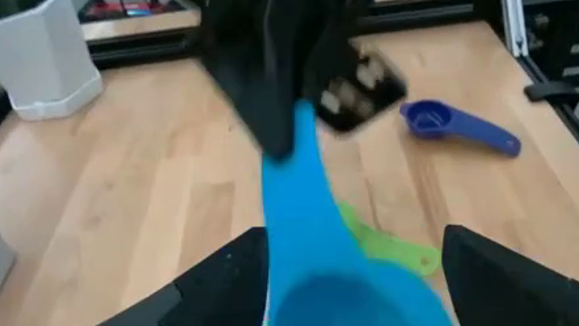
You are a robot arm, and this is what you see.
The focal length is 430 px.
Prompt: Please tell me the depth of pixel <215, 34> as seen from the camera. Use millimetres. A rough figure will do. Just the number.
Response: 194

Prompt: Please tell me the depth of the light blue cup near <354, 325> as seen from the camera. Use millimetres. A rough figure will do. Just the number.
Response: 150

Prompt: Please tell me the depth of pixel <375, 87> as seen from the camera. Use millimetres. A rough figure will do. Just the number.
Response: 247

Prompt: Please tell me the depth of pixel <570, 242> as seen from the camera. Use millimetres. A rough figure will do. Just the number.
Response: 346

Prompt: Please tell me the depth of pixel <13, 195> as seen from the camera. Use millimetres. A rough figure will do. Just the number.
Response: 503

